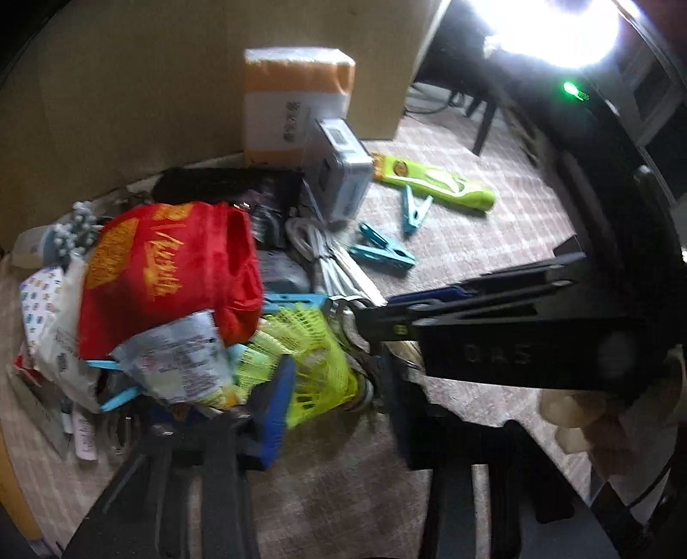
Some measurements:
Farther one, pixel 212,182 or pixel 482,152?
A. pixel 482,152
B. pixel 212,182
A.
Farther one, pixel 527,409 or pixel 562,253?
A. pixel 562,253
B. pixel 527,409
A.
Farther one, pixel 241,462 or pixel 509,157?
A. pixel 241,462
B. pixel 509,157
B.
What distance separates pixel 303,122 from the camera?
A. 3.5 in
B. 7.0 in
B.
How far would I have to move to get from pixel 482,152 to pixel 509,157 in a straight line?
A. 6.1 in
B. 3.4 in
B.
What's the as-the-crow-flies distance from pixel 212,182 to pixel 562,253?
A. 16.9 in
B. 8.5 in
A.
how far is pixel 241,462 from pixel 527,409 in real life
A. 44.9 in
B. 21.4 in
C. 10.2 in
C.
